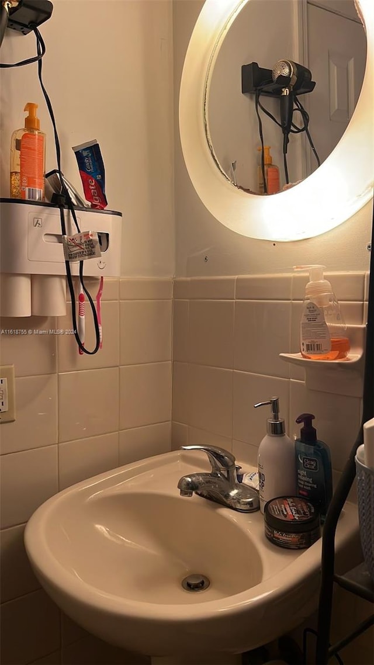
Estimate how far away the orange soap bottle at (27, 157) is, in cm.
96.4
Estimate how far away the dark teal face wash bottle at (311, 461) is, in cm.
87.8
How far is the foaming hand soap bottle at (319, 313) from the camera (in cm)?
87.6
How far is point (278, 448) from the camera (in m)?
0.896
